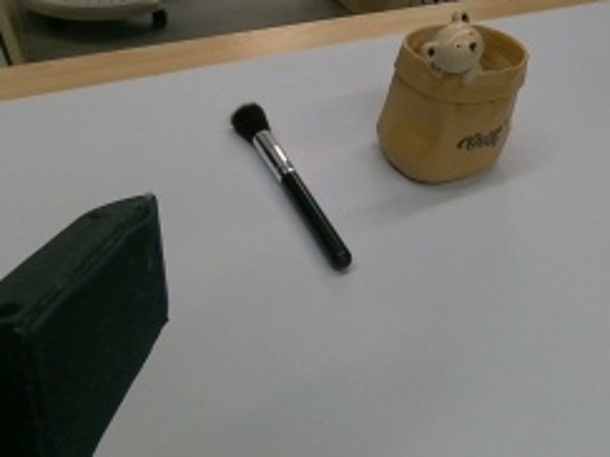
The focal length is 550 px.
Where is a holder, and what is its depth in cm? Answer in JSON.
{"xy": [450, 104], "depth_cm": 30.9}
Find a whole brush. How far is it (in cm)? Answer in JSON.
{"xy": [292, 184], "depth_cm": 32.0}
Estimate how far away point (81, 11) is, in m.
1.726
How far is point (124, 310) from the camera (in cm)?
8.1
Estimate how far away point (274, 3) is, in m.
2.119
